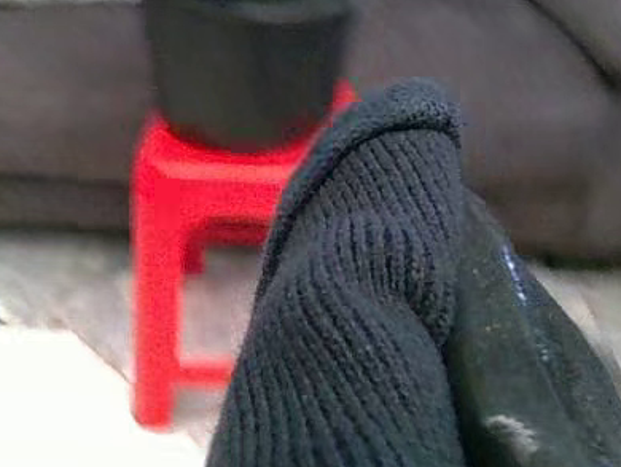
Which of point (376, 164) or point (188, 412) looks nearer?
point (376, 164)

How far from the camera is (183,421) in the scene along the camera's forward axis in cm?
95.4

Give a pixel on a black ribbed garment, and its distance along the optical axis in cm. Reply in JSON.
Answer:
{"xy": [363, 364], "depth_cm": 5.8}

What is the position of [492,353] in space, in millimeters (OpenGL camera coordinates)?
(17, -11, -63)

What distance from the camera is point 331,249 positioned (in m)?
0.065

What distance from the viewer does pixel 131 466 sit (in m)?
0.902

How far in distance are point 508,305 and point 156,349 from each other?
0.833 meters

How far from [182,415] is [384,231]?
95.5cm

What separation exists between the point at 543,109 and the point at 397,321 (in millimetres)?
991

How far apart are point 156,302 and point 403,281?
778mm

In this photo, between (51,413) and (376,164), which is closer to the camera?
(376,164)

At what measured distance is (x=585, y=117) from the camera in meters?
0.985

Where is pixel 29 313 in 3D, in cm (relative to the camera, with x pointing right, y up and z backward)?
(-47.8, -13.5, -109.5)

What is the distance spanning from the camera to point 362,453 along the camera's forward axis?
55 mm

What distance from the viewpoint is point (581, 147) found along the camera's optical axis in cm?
101.4

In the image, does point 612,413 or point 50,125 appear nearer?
point 612,413

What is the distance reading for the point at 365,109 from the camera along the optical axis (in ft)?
0.261

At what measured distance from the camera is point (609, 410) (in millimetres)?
65
